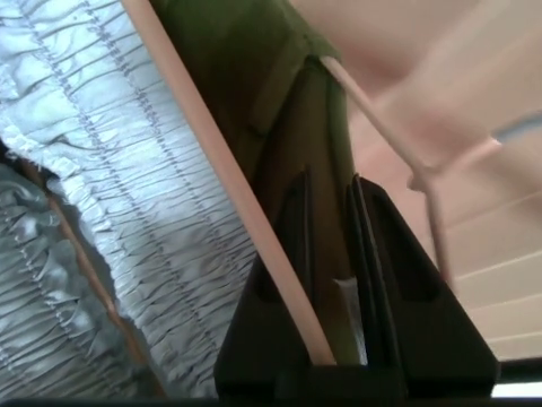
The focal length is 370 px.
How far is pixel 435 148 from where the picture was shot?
407mm

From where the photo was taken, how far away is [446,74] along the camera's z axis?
1.043ft

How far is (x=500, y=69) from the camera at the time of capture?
12.01 inches

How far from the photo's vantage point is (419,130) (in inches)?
15.17

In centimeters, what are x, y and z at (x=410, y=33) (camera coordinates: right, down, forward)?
(11.6, -14.1, 29.3)

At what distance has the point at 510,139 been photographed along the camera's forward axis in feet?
1.230

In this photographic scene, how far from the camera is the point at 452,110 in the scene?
0.353 metres

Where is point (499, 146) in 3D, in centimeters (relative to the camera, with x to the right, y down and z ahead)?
(25.8, -6.4, 38.8)

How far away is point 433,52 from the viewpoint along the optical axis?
303 mm

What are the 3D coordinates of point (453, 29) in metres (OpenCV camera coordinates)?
(0.148, -0.141, 0.282)

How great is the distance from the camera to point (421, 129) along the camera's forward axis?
1.256 ft

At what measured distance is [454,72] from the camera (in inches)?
12.42
